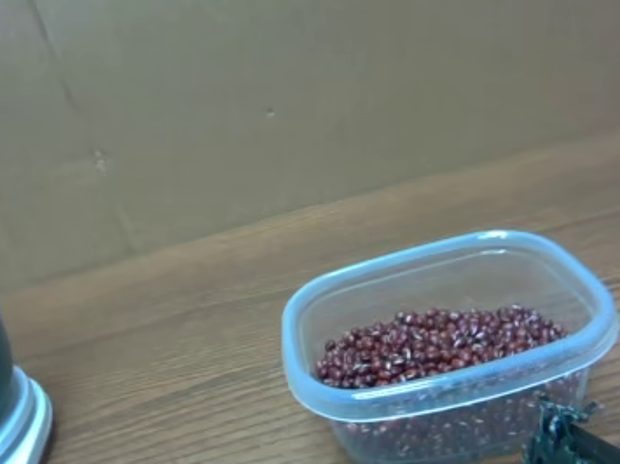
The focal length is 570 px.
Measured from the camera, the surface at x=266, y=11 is 21.6 inches away.
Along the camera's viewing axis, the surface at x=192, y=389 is 15.6 inches out.
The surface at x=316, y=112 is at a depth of 23.4 inches.
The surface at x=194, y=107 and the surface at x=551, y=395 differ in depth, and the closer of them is the surface at x=551, y=395.
